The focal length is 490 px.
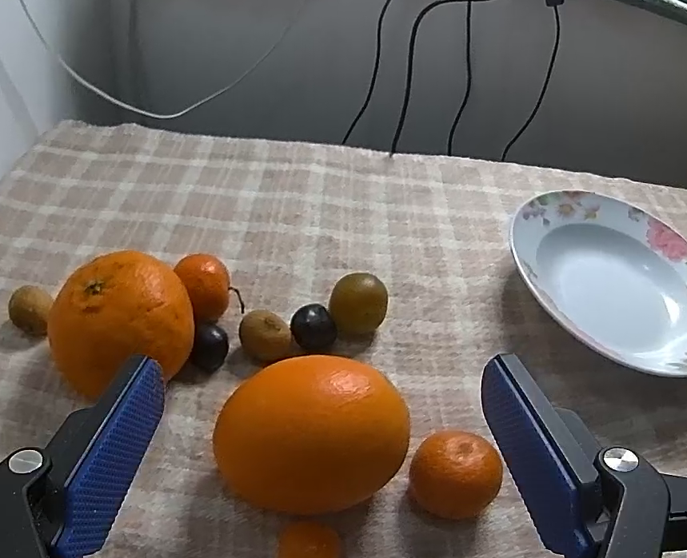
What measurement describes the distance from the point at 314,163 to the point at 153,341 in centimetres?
24.1

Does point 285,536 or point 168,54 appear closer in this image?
point 285,536

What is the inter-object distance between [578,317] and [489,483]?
0.151 metres

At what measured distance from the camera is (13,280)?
26.4 cm

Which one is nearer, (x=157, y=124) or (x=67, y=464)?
(x=67, y=464)

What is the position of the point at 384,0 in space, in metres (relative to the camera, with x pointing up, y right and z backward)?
(0.294, 0.046, -0.462)

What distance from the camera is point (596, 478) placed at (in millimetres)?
72

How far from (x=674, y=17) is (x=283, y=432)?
0.634m

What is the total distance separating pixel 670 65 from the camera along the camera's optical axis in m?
0.488

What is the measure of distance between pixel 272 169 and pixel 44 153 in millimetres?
206

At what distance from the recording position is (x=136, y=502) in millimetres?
183

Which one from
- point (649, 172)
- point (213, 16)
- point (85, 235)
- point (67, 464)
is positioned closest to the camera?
point (67, 464)

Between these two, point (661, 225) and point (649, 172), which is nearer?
point (661, 225)

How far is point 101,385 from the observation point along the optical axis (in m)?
0.195

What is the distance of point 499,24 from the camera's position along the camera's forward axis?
477mm

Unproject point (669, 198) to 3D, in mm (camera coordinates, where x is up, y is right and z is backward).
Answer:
(77, 351, -440)

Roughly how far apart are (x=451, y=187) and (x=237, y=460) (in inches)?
11.79

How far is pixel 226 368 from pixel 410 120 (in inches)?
16.38

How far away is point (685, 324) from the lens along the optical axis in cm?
28.3

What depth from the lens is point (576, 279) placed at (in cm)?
31.7

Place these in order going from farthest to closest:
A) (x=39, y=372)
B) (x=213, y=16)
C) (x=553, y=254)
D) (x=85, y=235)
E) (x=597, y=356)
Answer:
(x=213, y=16) → (x=553, y=254) → (x=85, y=235) → (x=597, y=356) → (x=39, y=372)

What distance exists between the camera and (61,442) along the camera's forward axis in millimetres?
77

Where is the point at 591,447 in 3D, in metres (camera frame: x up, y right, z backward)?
(-0.033, 0.047, -0.081)
